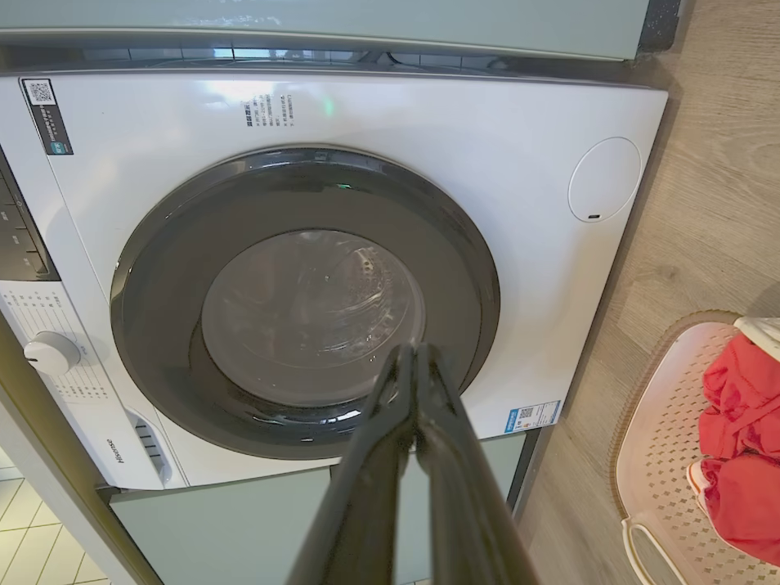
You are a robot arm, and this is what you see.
Prompt: How wide is the white dial, so I know how far to open the claw?
[1] 85 millimetres
[2] 56 millimetres
[3] 129 millimetres
Response: 2

Prompt: How far does the white dial lie from the point of view of this shot?
[1] 140 millimetres
[2] 75 millimetres
[3] 483 millimetres
[4] 260 millimetres
Response: 3

